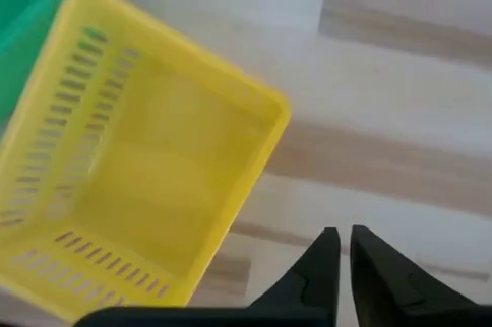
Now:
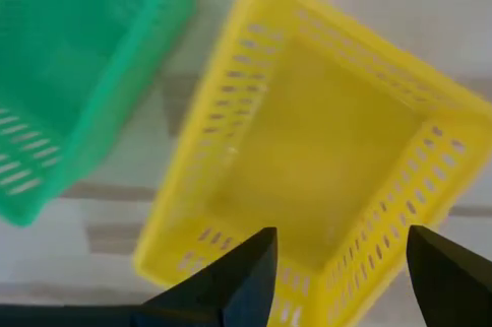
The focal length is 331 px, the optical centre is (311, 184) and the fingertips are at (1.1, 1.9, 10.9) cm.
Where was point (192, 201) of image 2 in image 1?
[43, 199]
